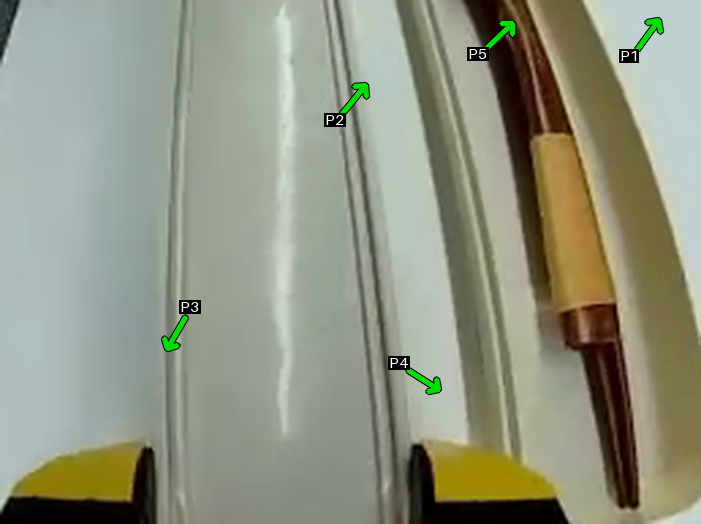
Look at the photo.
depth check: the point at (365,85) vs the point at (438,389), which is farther point at (365,85)
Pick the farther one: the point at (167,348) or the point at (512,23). point at (512,23)
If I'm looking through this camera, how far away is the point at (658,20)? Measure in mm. 185
